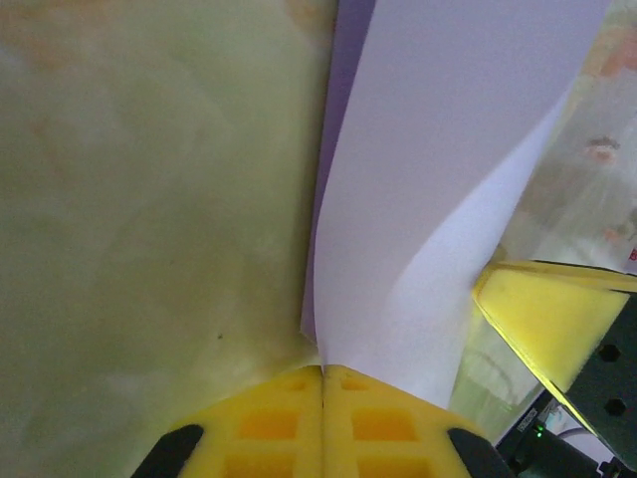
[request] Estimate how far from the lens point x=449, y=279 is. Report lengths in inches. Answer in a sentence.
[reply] From the viewpoint of this photo, point x=449, y=279 is 5.2in away.
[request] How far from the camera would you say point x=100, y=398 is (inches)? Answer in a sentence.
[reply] Seen from the camera, point x=100, y=398 lies at a depth of 2.4in.
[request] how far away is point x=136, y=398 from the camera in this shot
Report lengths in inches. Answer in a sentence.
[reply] Measured from the camera, point x=136, y=398 is 2.6in away.
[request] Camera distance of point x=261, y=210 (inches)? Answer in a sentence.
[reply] Point x=261, y=210 lies at roughly 2.7in from the camera.
